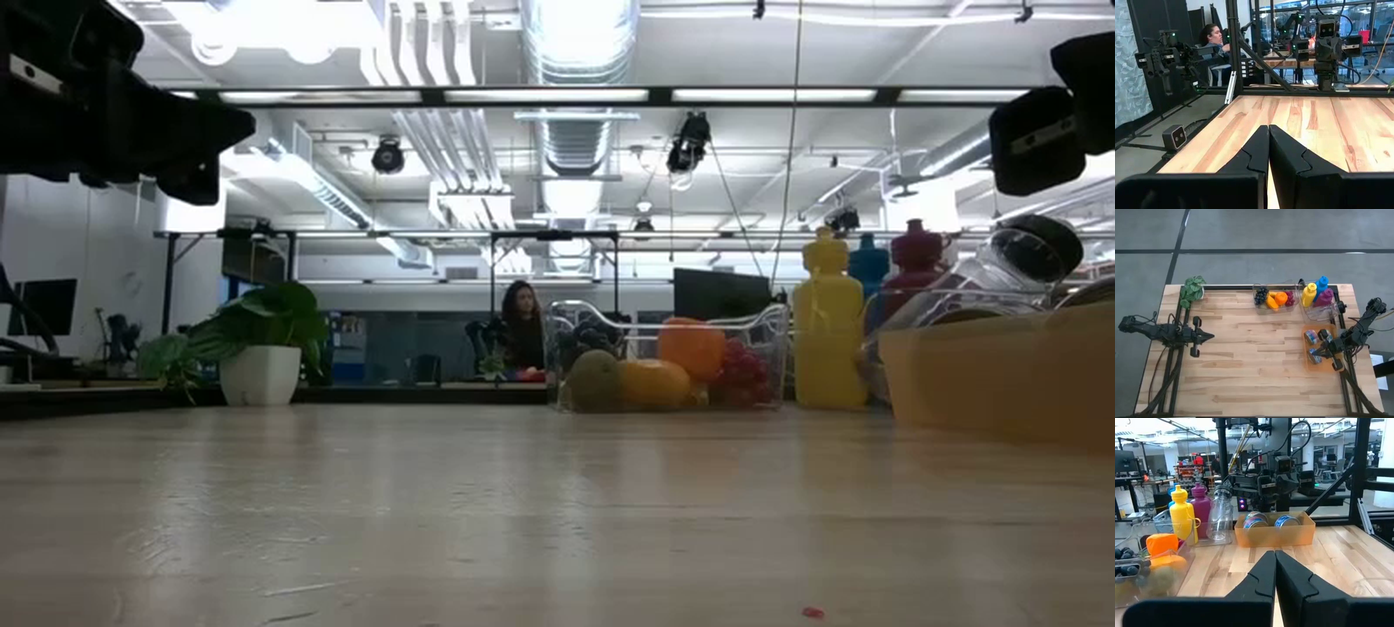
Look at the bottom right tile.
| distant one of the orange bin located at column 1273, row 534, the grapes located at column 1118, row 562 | The orange bin |
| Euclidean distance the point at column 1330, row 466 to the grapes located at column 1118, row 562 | 4.86 m |
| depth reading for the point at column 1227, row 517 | 0.68 m |
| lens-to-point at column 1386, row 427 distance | 3.39 m |
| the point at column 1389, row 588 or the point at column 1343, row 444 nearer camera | The point at column 1389, row 588 |
